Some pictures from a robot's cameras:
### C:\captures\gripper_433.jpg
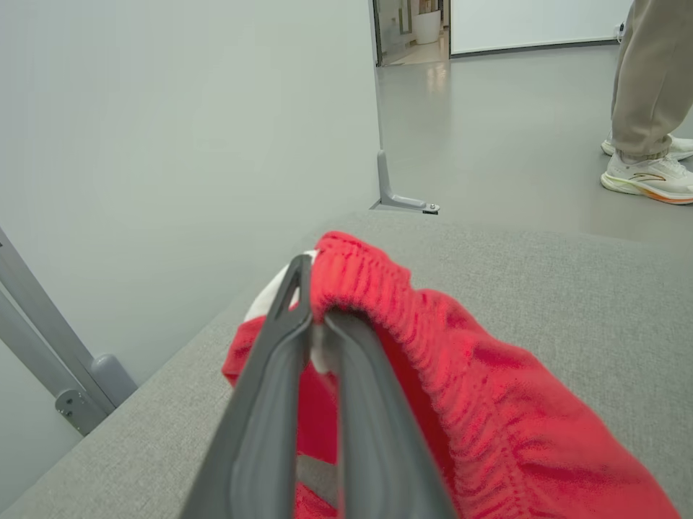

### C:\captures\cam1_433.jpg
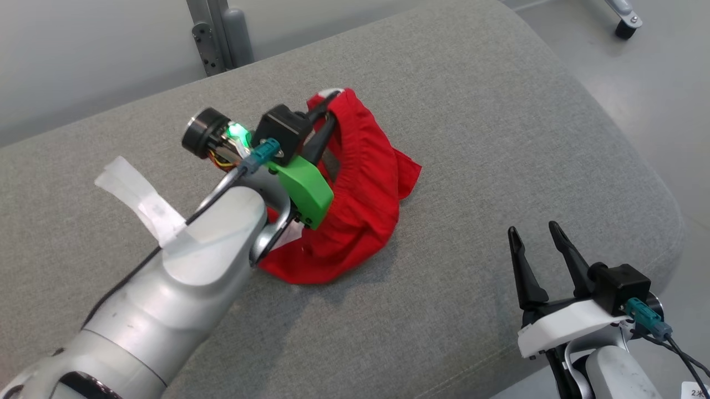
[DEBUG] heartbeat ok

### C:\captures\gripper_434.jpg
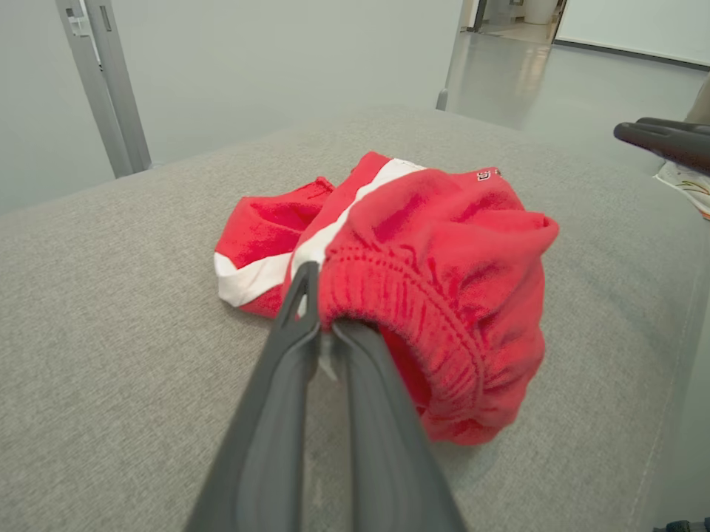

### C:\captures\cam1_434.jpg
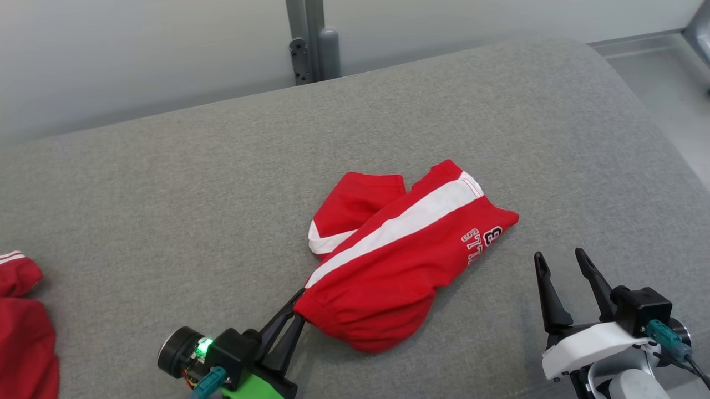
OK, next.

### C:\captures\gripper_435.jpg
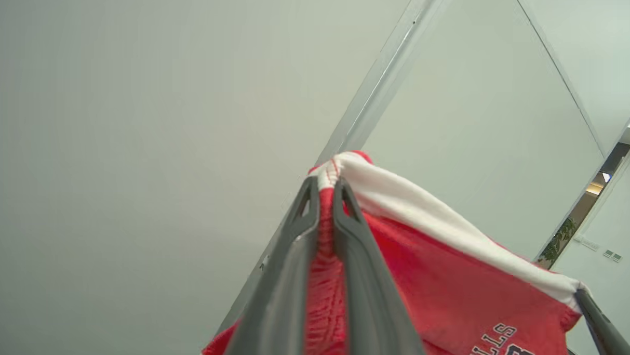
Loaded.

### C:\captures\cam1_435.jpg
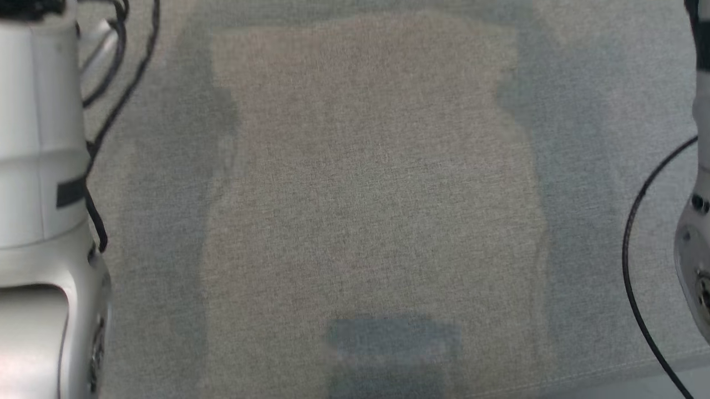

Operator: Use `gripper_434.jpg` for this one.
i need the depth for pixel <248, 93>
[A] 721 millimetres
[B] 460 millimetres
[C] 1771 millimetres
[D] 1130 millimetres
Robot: [A]
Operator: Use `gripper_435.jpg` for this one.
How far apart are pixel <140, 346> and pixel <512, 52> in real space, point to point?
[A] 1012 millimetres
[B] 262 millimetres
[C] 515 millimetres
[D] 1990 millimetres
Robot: [A]
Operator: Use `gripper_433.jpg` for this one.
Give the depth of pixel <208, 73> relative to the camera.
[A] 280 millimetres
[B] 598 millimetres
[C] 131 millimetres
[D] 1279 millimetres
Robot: [B]
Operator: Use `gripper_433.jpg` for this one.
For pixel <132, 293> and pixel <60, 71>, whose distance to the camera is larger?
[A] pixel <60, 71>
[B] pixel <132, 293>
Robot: [B]
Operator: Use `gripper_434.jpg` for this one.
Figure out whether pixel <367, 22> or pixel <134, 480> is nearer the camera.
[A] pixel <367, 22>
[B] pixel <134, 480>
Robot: [B]
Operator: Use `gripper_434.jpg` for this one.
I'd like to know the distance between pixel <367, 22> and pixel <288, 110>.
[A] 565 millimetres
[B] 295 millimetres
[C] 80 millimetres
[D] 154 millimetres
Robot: [B]
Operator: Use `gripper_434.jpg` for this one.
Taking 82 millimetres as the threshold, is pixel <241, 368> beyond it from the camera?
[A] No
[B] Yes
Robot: [B]
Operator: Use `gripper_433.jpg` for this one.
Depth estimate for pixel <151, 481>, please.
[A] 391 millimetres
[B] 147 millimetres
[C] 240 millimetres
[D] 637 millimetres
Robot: [C]
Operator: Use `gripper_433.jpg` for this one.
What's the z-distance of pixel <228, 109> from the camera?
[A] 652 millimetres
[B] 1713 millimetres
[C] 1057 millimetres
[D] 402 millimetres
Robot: [A]
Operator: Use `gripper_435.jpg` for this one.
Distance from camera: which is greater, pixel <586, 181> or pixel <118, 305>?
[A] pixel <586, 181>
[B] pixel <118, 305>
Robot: [A]
